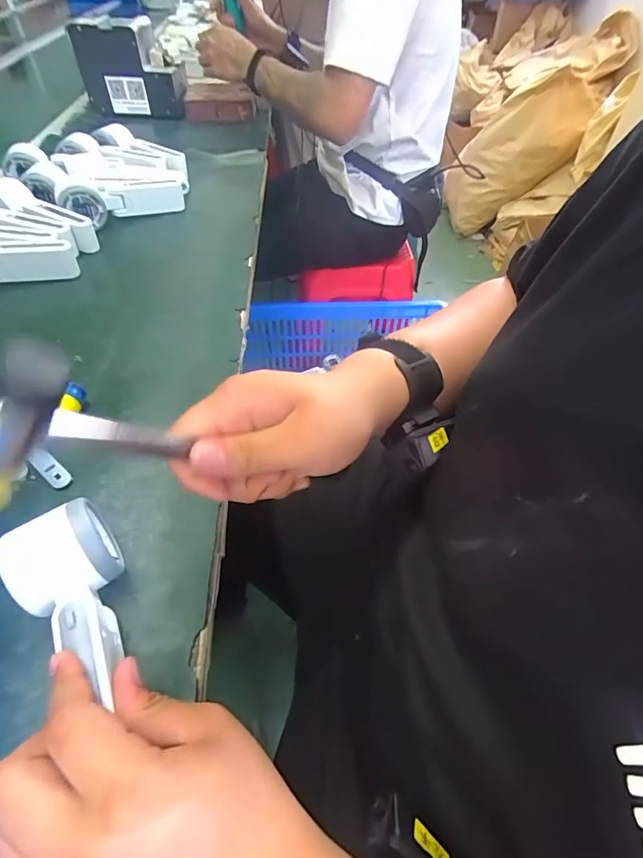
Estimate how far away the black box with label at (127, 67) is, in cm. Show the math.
Opposite edges: (77, 67), (181, 67)
Physical size ≈ 20.2 cm
Size in the image = 181 - 77 = 104 px
Focal length ≈ 430 px
Depth = focal length * physical size / size in the image = 430 * 20.2 / 104 = 83.5 cm
